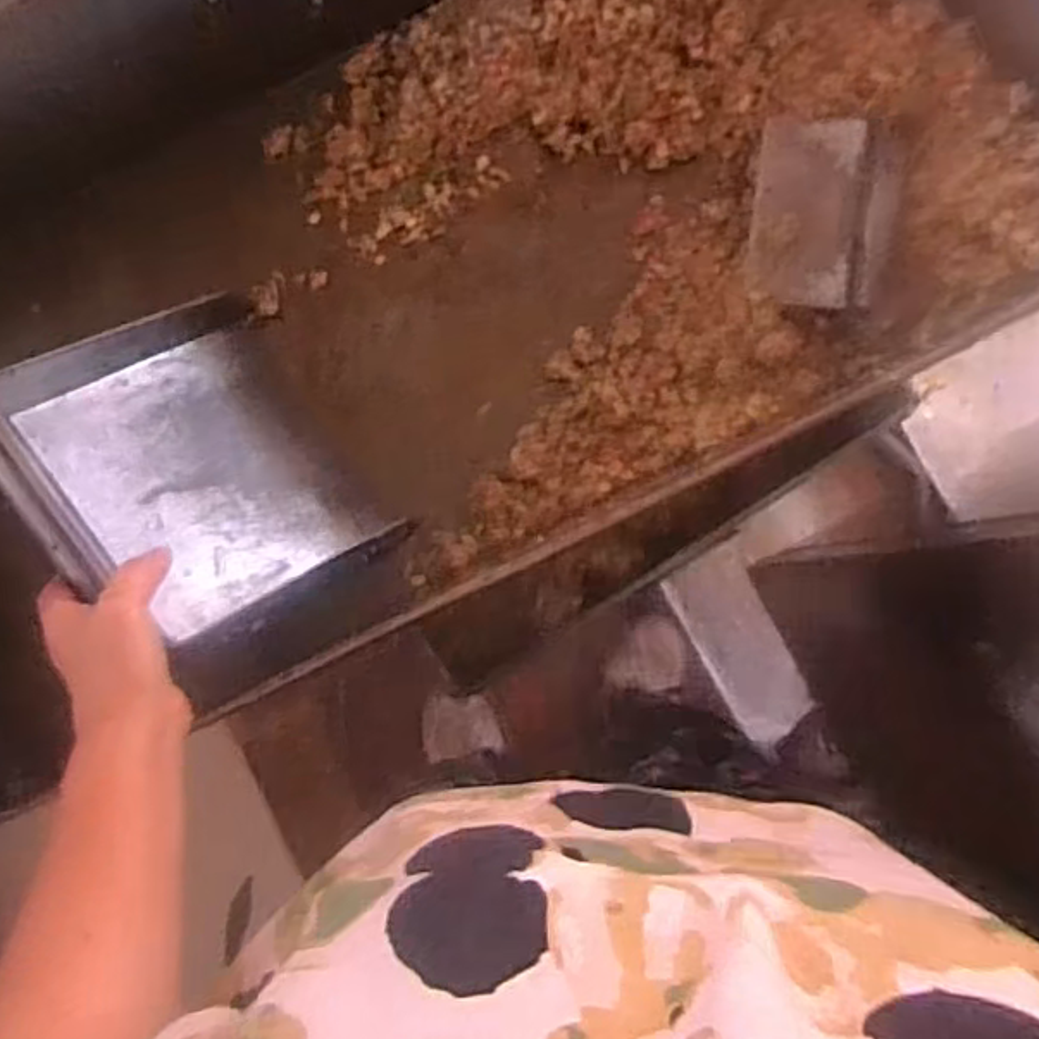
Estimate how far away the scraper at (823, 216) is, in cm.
72.6
